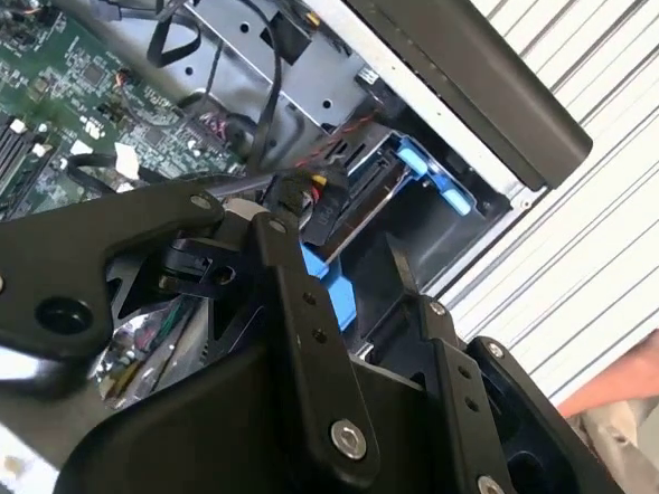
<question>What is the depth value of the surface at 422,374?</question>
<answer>Estimated at 10.0 cm.</answer>
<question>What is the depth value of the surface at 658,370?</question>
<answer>Estimated at 55.7 cm.</answer>
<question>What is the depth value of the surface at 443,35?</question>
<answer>Estimated at 18.3 cm.</answer>
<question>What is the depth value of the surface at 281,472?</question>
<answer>Estimated at 6.3 cm.</answer>
